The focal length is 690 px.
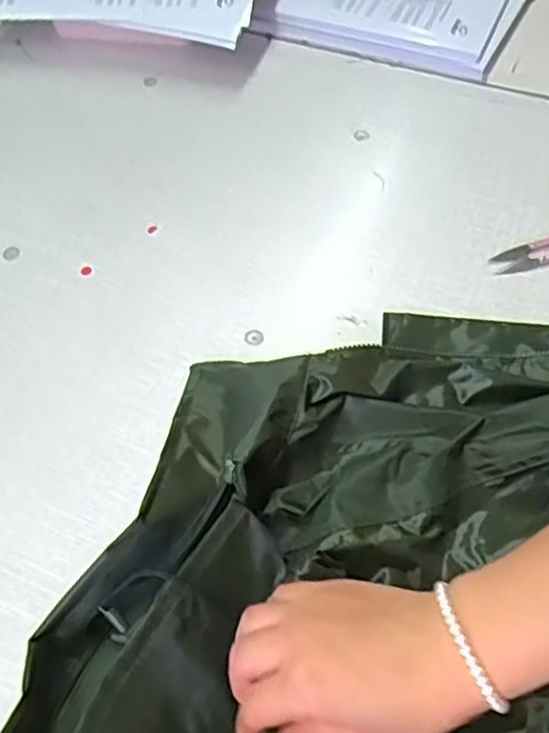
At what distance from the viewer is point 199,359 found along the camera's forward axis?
1.684 feet

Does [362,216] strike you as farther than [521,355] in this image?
Yes

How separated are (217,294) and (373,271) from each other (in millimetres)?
125

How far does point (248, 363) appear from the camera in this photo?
1.651ft

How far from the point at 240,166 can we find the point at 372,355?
23.4 cm

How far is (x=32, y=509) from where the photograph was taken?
17.97 inches

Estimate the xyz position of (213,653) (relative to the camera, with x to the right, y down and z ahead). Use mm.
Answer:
(-34, 159, 380)

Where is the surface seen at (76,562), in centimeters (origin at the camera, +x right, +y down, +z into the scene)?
(-12.6, 12.5, 43.6)

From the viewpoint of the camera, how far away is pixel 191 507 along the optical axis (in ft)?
1.325

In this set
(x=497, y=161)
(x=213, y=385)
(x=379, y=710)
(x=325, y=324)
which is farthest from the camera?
(x=497, y=161)

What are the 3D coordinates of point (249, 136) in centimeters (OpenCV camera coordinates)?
(-2.3, -21.0, 63.8)

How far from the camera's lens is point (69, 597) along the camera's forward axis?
39.1 centimetres

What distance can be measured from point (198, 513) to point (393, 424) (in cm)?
14.8

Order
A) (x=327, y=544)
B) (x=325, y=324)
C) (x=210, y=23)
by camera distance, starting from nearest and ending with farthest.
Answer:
1. (x=327, y=544)
2. (x=325, y=324)
3. (x=210, y=23)

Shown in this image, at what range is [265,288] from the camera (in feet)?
1.794

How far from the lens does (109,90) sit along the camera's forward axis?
0.690 m

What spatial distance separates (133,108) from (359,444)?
1.349 feet

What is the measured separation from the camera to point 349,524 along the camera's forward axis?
0.420 metres

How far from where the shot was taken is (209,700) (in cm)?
37.3

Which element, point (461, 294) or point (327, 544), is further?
point (461, 294)

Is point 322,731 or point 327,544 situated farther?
point 327,544

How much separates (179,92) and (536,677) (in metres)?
0.599

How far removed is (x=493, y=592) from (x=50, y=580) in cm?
27.3
